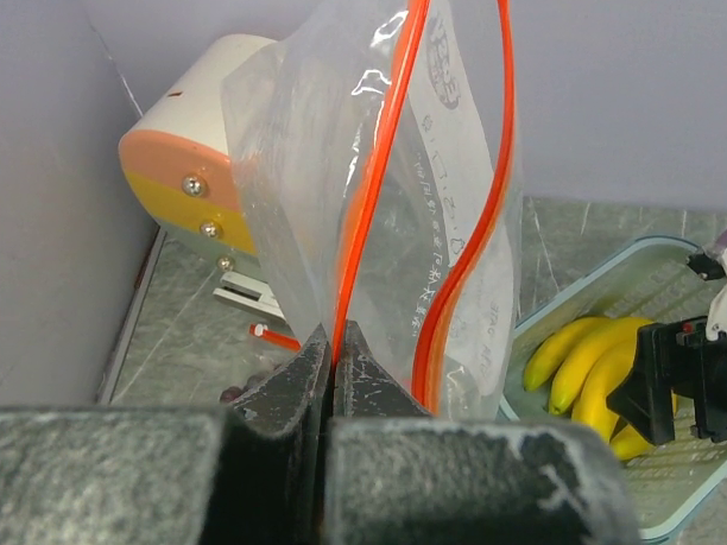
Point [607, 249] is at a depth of 27in.
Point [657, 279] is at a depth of 20in.
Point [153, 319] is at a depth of 24in.
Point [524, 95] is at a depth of 22in.
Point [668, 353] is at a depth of 15in.
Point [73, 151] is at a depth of 20in.
